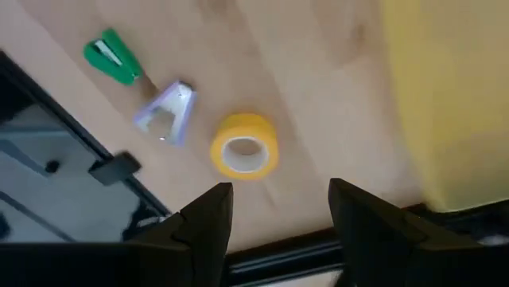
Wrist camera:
**Sweeping your eyes across the image from right to left, which do you reach first, the purple stapler remover at pixel 167,113 or the yellow tape at pixel 244,147?**
the yellow tape

**With only leftward moves allowed in the camera's view, which of the purple stapler remover at pixel 167,113 or the yellow tape at pixel 244,147 should be moved to close the gap between them?**
the yellow tape

